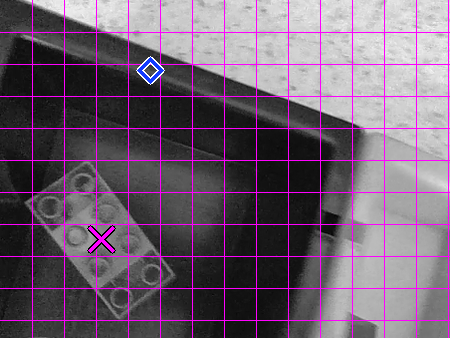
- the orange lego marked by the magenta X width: 31 mm
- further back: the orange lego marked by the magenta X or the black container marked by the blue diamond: The orange lego
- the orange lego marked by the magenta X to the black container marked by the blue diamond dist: 79 mm
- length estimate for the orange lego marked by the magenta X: 62 mm
